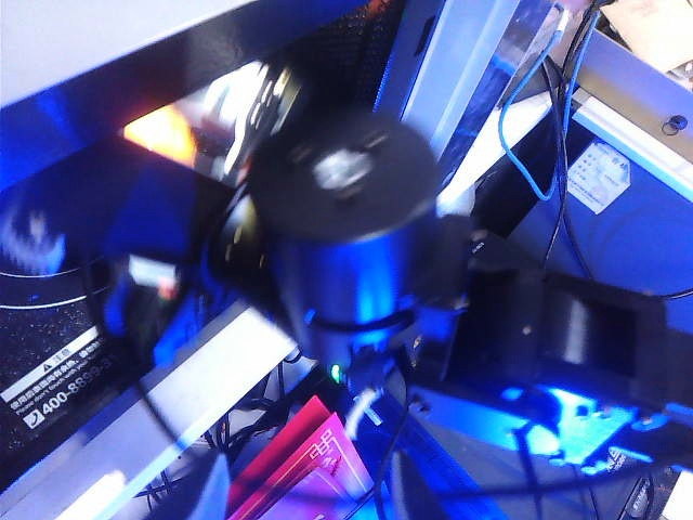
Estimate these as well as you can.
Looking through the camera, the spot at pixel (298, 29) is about 17.7 cm away.
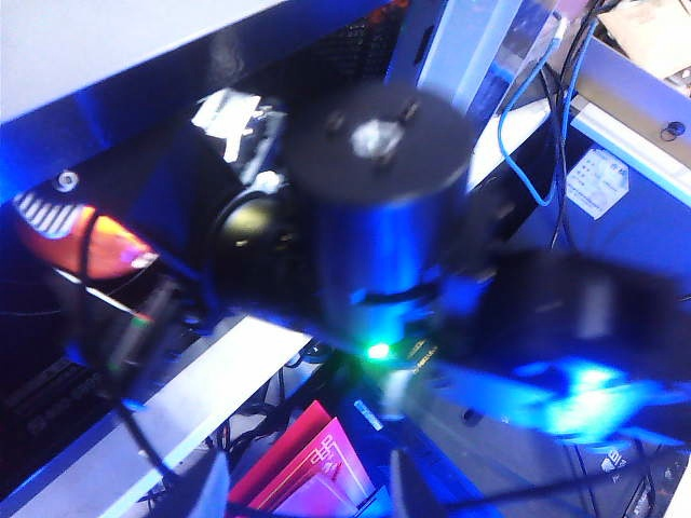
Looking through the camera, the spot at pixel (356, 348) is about 18.5 cm away.
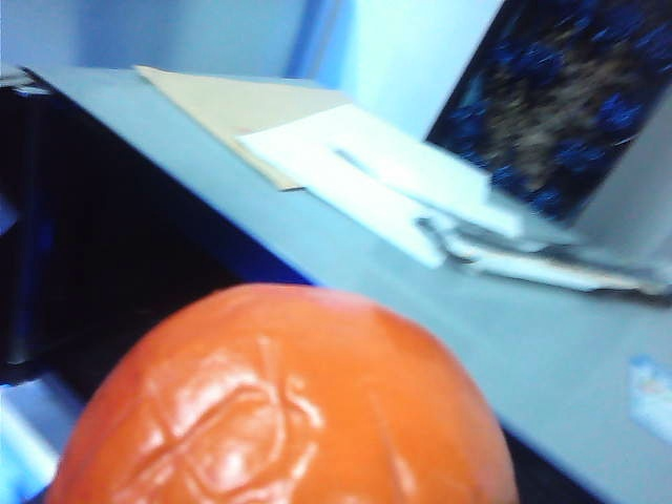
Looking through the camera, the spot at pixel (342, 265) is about 21.9 cm away.
